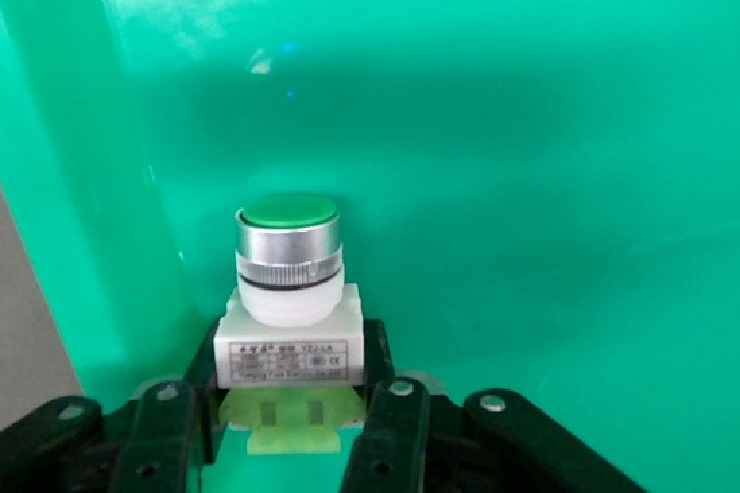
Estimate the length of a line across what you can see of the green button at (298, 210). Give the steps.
True size ≈ 2.4 cm
Opposite edges: (241, 214), (336, 208)
Size in pixels = √((336 − 241)² + (214 − 208)²) = 95 px
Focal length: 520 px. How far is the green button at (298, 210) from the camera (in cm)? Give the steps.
Distance from the camera = focal length × true size / size in pixels = 520 × 2.4 / 95 = 13.1 cm
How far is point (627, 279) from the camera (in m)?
0.161
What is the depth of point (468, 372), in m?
0.169
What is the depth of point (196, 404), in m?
0.116
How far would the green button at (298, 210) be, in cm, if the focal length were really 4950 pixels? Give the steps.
Distance from the camera = focal length × true size / size in pixels = 4950 × 2.4 / 95 = 125.1 cm
